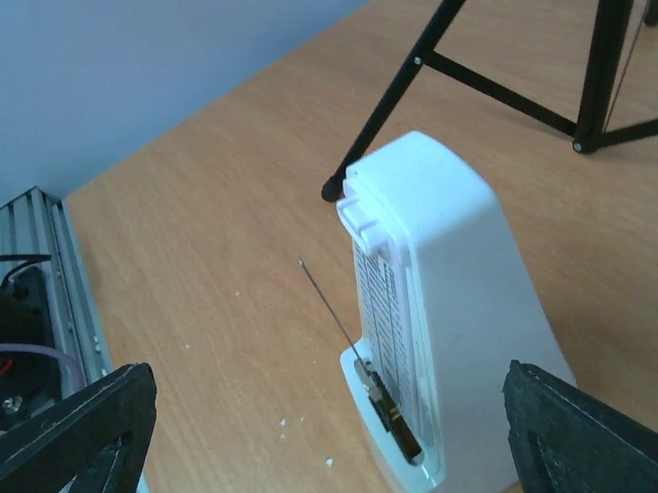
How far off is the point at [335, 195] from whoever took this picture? 39.2 centimetres
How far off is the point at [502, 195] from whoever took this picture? 34.2 centimetres
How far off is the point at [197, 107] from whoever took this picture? 68.5 centimetres
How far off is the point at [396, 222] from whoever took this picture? 10.4 centimetres
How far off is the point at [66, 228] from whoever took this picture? 54.1 centimetres
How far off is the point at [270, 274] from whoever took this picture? 36.8 centimetres
